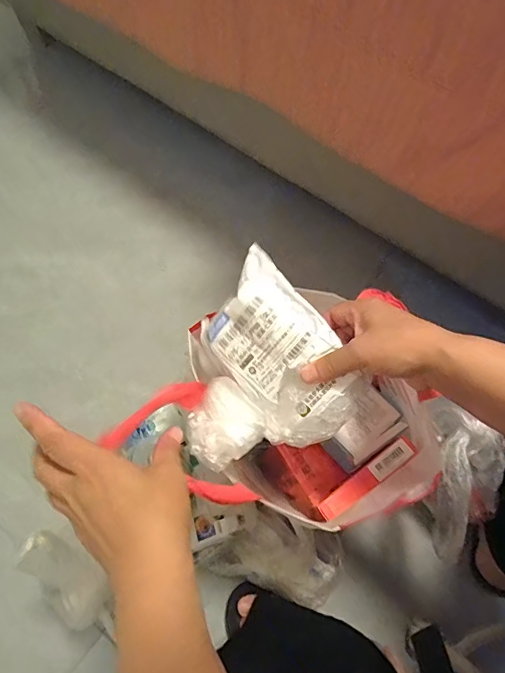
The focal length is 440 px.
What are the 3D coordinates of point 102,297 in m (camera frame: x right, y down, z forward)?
(-0.275, -0.072, 0.799)

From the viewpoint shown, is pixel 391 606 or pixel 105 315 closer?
pixel 391 606

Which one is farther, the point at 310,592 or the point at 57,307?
the point at 57,307

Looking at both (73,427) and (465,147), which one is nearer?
(465,147)

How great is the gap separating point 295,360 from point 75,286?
1.873 feet

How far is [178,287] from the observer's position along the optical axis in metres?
0.785

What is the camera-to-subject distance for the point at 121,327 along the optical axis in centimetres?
77.6

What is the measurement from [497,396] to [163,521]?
24.3 cm

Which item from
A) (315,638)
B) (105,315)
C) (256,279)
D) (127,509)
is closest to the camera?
(127,509)

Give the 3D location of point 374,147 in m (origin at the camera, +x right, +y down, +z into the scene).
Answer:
(0.149, -0.230, 0.530)

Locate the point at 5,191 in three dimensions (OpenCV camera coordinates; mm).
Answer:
(-508, -300, 898)

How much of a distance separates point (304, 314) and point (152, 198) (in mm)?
586

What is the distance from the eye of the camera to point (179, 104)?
819mm

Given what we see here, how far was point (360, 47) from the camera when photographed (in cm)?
45.0

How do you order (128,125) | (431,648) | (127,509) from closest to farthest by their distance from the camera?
(127,509), (431,648), (128,125)

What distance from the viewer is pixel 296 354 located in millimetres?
380

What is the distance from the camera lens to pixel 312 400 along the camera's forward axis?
0.392 m

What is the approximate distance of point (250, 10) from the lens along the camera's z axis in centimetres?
51.0

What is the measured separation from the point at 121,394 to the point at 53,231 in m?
0.365

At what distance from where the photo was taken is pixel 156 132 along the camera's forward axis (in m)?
0.872

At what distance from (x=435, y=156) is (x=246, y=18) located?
280mm

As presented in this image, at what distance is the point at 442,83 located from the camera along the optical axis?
42.3 cm

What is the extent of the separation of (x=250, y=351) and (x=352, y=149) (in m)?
0.329
